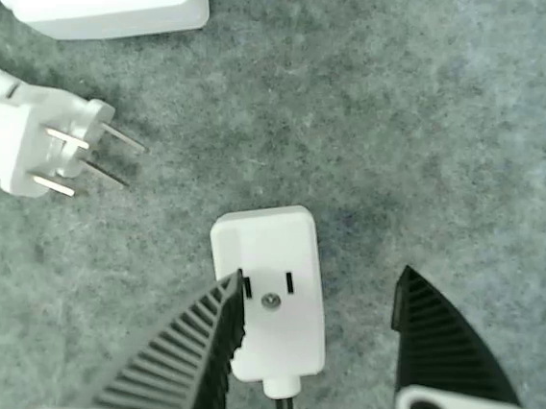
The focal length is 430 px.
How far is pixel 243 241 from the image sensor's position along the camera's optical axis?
124 millimetres

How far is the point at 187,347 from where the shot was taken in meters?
0.092

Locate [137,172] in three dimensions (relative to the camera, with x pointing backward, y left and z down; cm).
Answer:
(-13.5, 4.2, -1.0)

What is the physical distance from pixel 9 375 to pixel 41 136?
0.079 meters

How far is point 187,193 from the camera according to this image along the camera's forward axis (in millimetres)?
137

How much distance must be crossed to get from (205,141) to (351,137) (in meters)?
0.047

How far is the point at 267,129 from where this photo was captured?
0.137 m

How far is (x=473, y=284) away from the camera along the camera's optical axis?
14.9 centimetres

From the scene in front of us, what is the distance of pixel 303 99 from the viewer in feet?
0.450

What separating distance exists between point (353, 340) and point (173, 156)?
0.085 meters

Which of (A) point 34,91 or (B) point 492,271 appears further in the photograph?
(B) point 492,271

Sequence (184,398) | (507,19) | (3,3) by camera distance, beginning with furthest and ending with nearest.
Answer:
(507,19), (3,3), (184,398)

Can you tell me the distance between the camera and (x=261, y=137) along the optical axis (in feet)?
0.450

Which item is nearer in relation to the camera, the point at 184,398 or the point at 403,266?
the point at 184,398

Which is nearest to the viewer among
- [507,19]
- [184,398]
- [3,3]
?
[184,398]

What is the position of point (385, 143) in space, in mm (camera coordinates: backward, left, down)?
(-141, -37, -20)

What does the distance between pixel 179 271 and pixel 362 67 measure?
8.7 centimetres

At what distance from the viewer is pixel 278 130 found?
0.451 feet

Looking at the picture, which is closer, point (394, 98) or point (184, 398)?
point (184, 398)

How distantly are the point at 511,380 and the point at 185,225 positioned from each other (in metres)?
0.128

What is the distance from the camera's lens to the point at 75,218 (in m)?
0.135

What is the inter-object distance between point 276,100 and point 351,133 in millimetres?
26

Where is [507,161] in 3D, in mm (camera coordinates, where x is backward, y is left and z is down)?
(-146, -79, -14)
